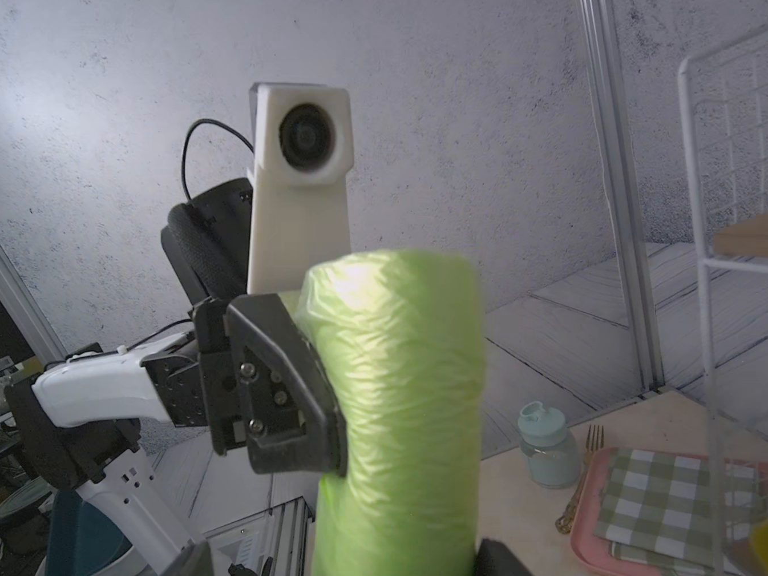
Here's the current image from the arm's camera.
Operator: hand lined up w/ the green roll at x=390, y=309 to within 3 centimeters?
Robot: No
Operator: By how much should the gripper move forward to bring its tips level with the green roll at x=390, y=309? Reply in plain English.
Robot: Ignoring sideways offset, the green roll at x=390, y=309 is ahead of the fingertips along the tool axis by 0.011 meters.
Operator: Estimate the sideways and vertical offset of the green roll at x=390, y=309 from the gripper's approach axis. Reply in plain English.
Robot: To line the gripper up with the green roll at x=390, y=309 in its own frame, it should move 0.008 meters to the right and 0.056 meters up.
